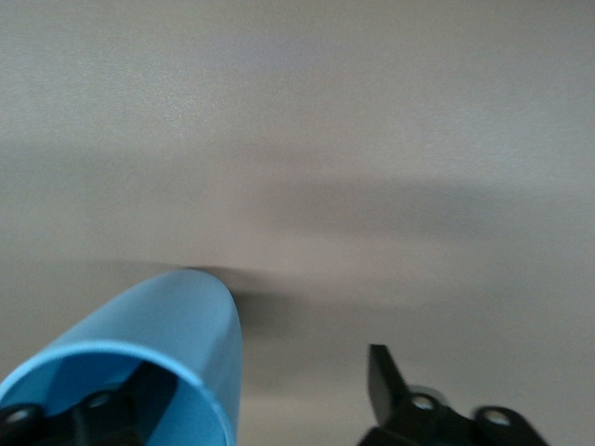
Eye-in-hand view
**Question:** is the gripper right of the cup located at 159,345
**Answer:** yep

